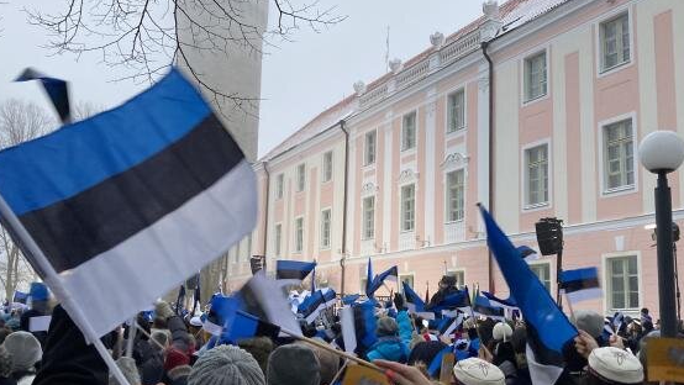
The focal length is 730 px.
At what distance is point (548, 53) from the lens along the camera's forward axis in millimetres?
22372

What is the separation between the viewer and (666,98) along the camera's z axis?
18589mm

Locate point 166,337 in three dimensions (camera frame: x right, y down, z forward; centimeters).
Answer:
(-160, 132, 663)

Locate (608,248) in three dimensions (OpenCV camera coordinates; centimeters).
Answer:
(709, 150, 1959)

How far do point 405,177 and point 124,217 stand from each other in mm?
27342

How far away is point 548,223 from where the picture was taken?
1023 centimetres

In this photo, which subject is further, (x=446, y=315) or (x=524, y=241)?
(x=524, y=241)

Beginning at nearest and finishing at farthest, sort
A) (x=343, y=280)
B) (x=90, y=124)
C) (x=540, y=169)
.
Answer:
(x=90, y=124) < (x=540, y=169) < (x=343, y=280)

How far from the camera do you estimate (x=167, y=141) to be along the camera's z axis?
8.04 ft

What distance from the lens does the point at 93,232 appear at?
2.19m

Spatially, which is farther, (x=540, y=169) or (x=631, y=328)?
(x=540, y=169)

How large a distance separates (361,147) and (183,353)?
2782cm

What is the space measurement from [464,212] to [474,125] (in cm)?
305

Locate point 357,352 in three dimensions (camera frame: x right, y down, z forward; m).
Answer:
(0.12, 1.27, 5.79)

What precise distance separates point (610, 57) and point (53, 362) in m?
20.8

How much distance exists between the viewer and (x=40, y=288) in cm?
748

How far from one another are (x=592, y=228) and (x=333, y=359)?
1699cm

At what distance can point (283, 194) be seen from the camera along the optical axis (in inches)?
1649

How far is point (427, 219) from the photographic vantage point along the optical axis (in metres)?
27.6

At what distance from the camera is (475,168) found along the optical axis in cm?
2518

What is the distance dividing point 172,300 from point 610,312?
43.8ft

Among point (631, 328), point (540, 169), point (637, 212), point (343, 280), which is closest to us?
point (631, 328)

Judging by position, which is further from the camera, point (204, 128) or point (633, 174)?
point (633, 174)
